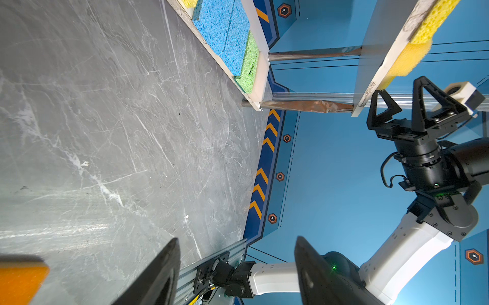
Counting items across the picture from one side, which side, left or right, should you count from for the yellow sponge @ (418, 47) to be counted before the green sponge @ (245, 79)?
Right
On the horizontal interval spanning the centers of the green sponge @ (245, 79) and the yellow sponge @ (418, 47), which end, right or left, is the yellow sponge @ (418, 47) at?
Right
